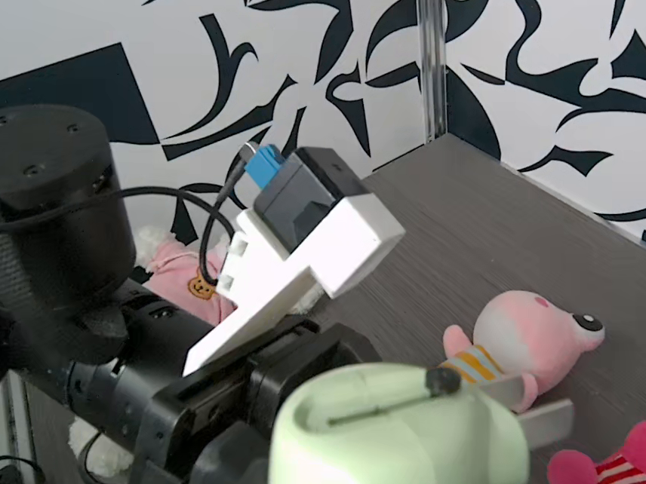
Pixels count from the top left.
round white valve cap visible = no
pink doll in frame = yes
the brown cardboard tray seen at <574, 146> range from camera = not visible
